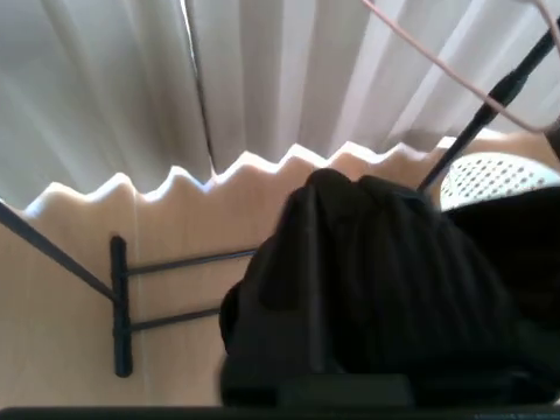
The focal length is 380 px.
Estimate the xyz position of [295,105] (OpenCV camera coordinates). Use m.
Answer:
(0.047, -0.304, 1.115)

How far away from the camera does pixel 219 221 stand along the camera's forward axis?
4.251ft

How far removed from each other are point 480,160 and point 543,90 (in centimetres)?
42.5

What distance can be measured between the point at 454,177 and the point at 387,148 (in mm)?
303

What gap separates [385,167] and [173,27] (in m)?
0.940

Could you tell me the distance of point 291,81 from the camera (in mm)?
997

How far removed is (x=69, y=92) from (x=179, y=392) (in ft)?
2.642

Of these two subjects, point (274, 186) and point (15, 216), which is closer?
point (15, 216)

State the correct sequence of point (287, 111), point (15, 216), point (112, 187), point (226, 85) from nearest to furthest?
point (15, 216) < point (226, 85) < point (287, 111) < point (112, 187)

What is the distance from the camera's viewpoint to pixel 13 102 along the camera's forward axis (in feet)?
2.848

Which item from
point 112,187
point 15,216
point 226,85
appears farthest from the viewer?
point 112,187

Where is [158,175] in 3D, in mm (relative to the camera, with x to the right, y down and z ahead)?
(-381, -109, 1240)

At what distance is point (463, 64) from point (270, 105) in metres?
0.578

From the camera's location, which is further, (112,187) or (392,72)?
(112,187)

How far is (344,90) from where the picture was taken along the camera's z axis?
1048mm

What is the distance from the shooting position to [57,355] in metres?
1.092

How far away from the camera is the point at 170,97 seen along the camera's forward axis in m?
0.953

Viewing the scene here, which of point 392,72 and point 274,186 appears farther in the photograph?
point 274,186

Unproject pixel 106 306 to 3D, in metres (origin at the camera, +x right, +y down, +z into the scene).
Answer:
(-0.503, 0.281, 1.158)

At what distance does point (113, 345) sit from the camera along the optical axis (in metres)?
1.093

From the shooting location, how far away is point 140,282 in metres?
1.194

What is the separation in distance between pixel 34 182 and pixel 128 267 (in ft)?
1.197

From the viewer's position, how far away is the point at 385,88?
113.0cm
